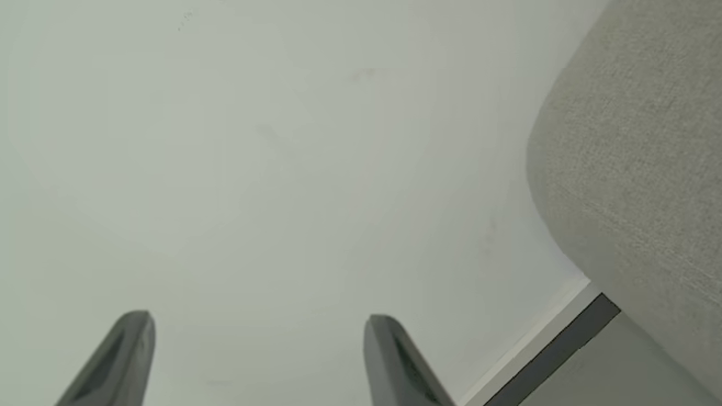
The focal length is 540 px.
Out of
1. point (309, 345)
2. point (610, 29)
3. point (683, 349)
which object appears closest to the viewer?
point (683, 349)

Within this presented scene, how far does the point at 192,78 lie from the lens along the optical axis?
556mm

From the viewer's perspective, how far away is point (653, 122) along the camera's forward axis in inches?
13.14

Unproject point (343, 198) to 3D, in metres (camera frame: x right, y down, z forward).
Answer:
(-0.021, -0.005, 0.620)

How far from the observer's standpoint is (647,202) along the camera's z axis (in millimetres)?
321

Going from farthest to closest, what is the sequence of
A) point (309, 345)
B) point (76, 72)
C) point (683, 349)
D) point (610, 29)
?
point (309, 345) → point (76, 72) → point (610, 29) → point (683, 349)

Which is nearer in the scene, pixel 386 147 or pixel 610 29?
pixel 610 29

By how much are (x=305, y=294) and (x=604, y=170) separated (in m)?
0.382

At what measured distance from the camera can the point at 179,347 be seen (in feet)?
2.147

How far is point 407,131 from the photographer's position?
60.6cm

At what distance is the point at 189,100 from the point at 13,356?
16.37 inches

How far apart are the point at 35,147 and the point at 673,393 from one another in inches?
28.73

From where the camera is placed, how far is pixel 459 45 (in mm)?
585

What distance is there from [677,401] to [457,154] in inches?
13.61

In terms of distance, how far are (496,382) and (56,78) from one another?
642 mm

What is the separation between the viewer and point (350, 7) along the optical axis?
55.7 centimetres

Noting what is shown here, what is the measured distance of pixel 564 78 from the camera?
452mm

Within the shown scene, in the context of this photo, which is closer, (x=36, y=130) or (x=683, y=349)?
(x=683, y=349)

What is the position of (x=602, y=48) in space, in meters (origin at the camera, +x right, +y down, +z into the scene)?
(0.160, -0.101, 0.416)

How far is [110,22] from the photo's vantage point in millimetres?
527

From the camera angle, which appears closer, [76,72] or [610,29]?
[610,29]

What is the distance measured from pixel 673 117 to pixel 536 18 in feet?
0.973

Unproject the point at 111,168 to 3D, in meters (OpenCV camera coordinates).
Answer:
(-0.273, -0.041, 0.571)
